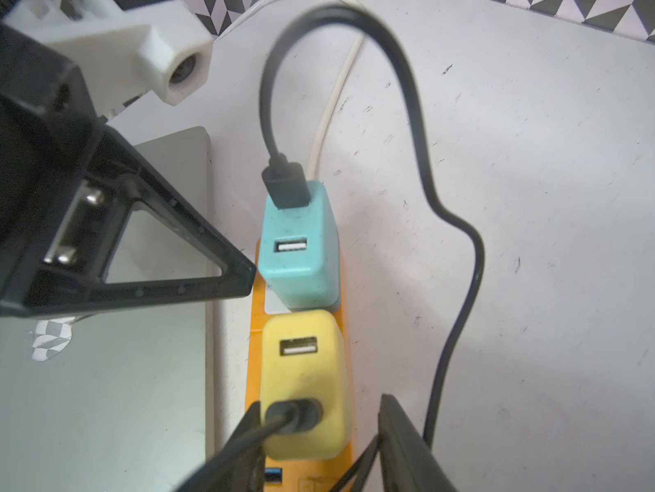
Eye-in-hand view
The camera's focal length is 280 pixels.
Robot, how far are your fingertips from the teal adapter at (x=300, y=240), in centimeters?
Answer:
5.6cm
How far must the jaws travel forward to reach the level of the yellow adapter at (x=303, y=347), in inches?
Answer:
0.3in
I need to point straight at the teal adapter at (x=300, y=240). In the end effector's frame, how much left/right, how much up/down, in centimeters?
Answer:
right: 0.2cm, up: 4.5cm
